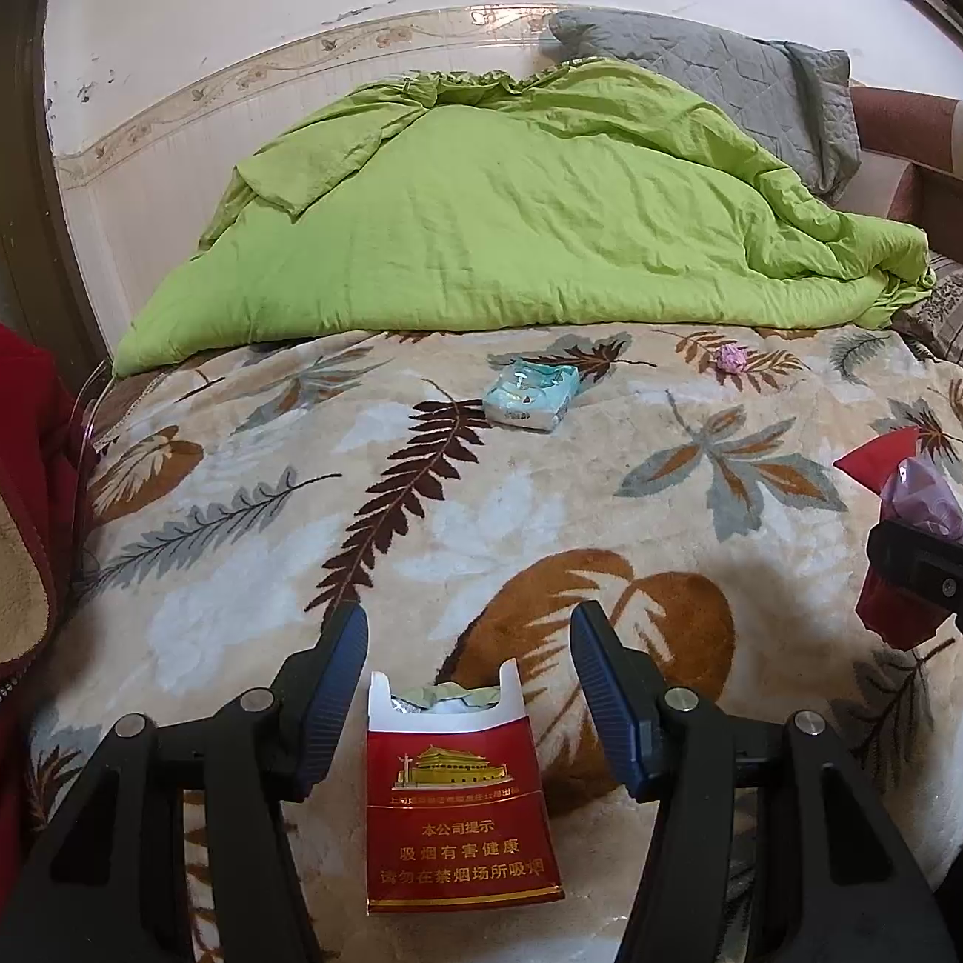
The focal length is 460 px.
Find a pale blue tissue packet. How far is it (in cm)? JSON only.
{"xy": [531, 393], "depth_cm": 30.8}
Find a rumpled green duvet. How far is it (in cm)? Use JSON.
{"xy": [511, 215], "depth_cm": 48.4}
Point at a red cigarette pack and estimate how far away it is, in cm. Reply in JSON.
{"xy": [463, 808], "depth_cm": 11.1}
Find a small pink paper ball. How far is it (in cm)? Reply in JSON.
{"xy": [731, 358], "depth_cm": 34.9}
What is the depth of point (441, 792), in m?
0.115
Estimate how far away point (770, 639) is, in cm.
15.8
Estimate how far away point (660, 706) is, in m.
0.073
